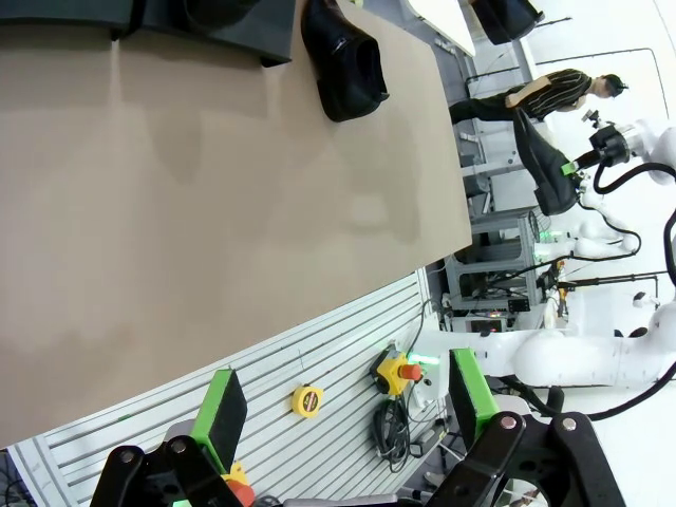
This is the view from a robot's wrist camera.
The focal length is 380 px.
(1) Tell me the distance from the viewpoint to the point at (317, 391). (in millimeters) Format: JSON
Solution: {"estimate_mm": 698}
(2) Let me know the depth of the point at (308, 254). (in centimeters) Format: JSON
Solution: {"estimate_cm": 55.2}
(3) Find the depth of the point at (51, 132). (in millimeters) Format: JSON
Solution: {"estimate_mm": 283}
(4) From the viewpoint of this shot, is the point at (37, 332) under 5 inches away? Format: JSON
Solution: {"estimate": false}
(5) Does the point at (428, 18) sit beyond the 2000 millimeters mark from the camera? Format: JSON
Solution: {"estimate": false}
